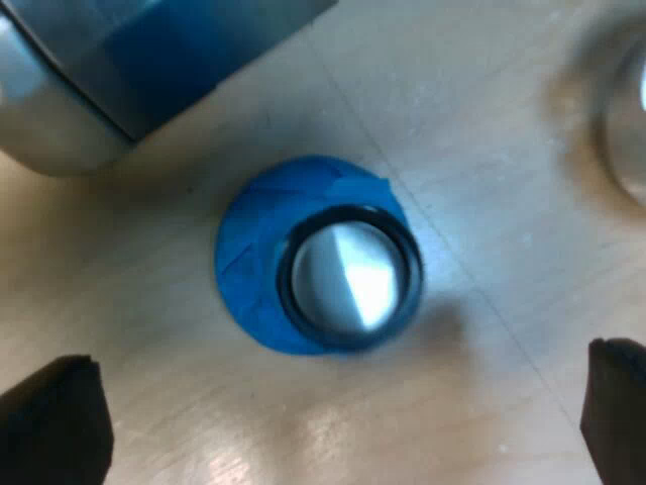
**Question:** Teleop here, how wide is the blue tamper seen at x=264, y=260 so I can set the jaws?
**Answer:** Approximately 5.0 centimeters.

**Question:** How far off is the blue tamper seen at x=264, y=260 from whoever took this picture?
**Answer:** Approximately 14.8 centimeters.

